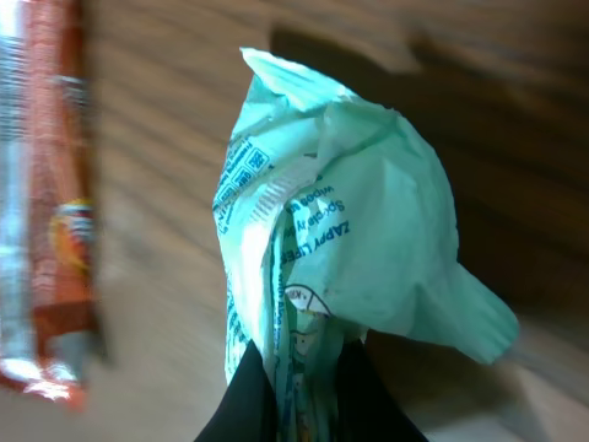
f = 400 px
* **the surface at (302, 310) depth value:** 67 millimeters
* **the surface at (192, 220) depth value:** 126 millimeters
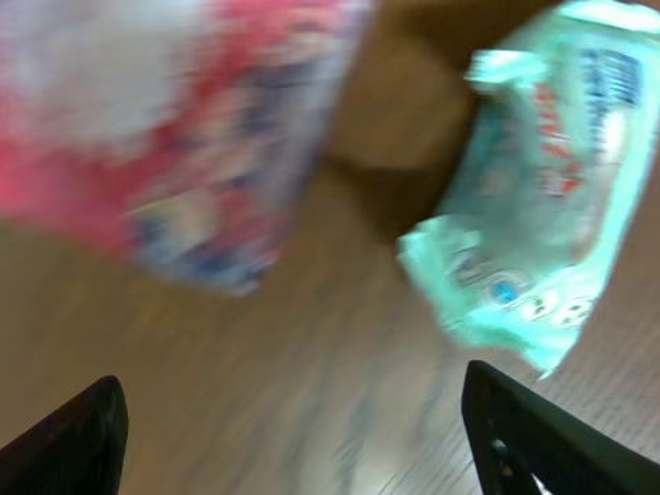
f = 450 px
* **the surface at (92, 43) depth value:** 103 millimeters
* **the surface at (345, 468) depth value:** 182 millimeters
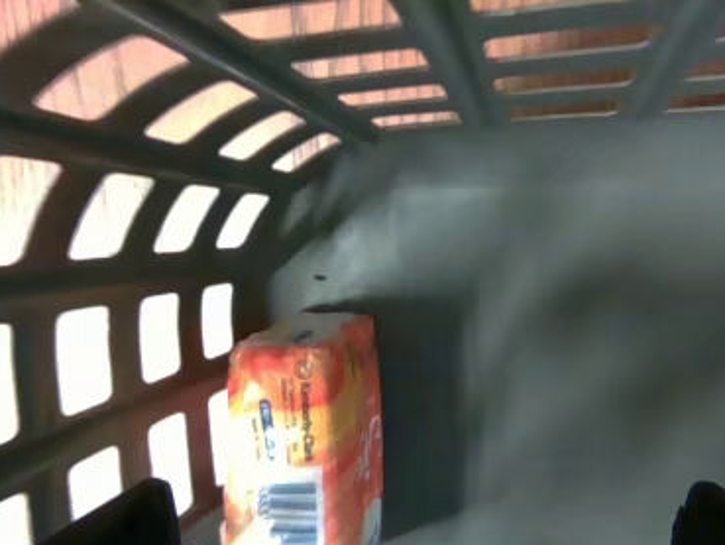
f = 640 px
* **the surface at (507, 412) depth value:** 159 millimeters
* **the surface at (366, 227) depth value:** 168 millimeters
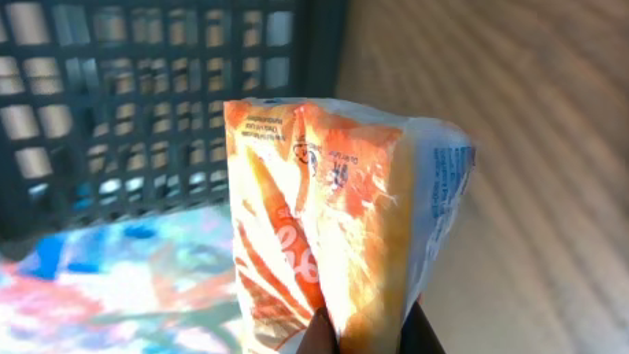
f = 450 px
* **the surface at (14, 173) depth value:** 341 millimeters
* **the surface at (337, 247) depth value:** 74 millimeters
